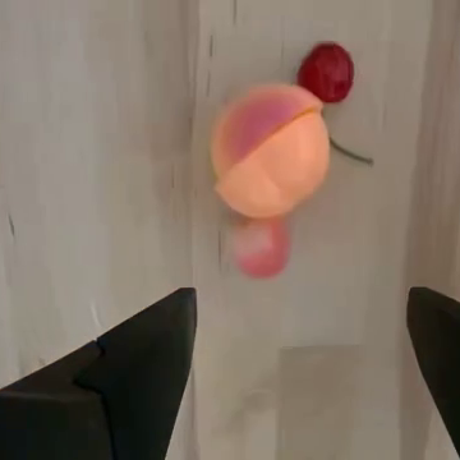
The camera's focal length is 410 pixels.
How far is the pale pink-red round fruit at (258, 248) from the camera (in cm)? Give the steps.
Actual span ~ 2.9 cm
Edges: (233, 248), (289, 248)
Apparent span = 289 - 233 = 56 px
Distance = focal length * actual span / apparent span = 410 * 2.9 / 56 = 21.2 cm
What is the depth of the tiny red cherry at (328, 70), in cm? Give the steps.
Actual span ~ 2.4 cm
Edges: (306, 55), (350, 86)
Apparent span = sqrt((350 - 306)**2 + (86 - 55)**2) = 54 px
Distance = focal length * actual span / apparent span = 410 * 2.4 / 54 = 18.2 cm
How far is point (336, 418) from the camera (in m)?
0.243
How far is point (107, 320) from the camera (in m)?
0.216
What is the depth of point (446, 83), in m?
0.203
